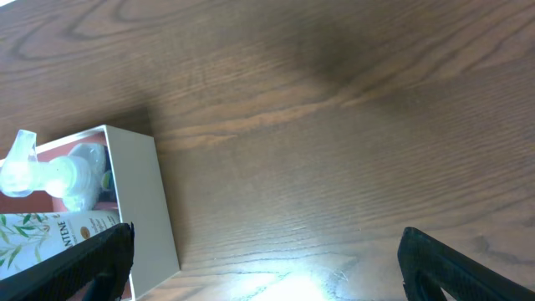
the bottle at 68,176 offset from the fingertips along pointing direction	15.2 centimeters
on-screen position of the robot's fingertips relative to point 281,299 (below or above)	Above
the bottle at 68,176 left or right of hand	Left
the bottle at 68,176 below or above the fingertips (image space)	Above
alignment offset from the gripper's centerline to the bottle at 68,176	19.1 centimeters left; 6.1 centimeters down
